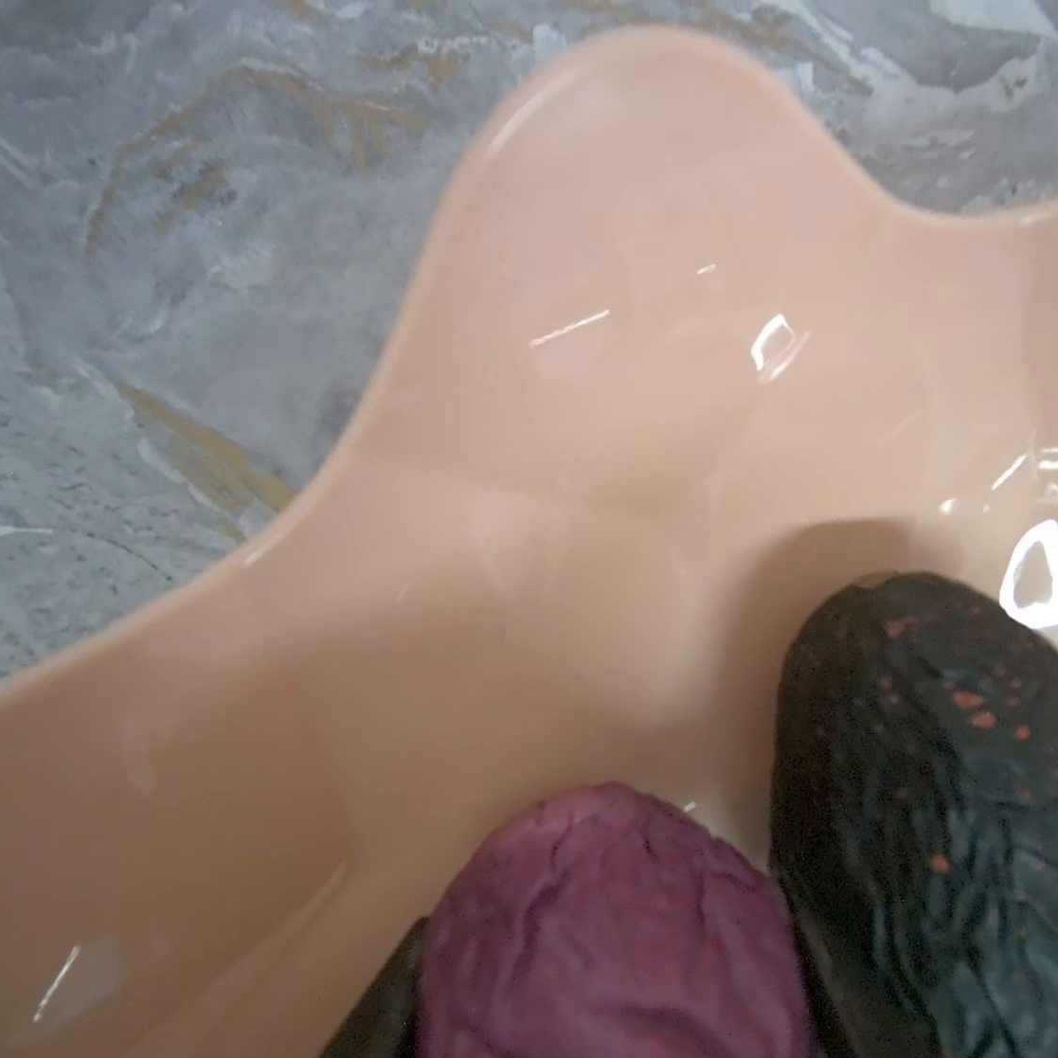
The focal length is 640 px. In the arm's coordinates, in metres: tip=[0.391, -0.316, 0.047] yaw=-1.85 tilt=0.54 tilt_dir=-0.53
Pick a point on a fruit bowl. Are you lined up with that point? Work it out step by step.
Fruit bowl: pixel (732, 385)
Going straight down, the gripper lands at: (610, 955)
Offset right in the picture ≈ 0.016 m
Offset up in the picture ≈ 0.076 m
Picture right, in the arm's axes = (cos(yaw), sin(yaw)) = (cos(-1.85), sin(-1.85)) = (-0.276, -0.961)
Picture up, in the arm's axes = (-sin(yaw), cos(yaw)) = (0.961, -0.276)
Move = offset right * picture right + offset up * picture up = 0.016 * (-0.276, -0.961) + 0.076 * (0.961, -0.276) = (0.069, -0.036) m
Target = tip + move = (0.391, -0.316) + (0.069, -0.036) = (0.460, -0.352) m
Distance to move = sqrt(0.069^2 + (-0.036)^2) = 0.078 m
Lined up (within 0.02 m)? 0.078 >= 0.02, so no
